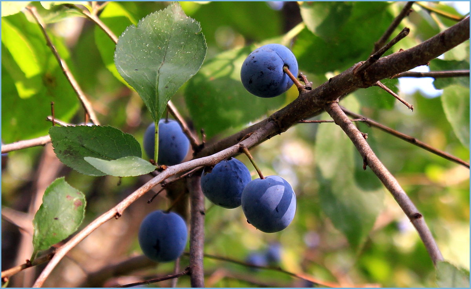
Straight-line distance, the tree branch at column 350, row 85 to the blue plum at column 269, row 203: 4 cm.
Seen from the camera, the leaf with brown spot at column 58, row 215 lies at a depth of 17 cm.
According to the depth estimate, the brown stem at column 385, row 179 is 15 cm from the camera.
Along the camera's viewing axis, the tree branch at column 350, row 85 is 17 cm out.
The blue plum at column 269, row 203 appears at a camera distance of 18 cm.
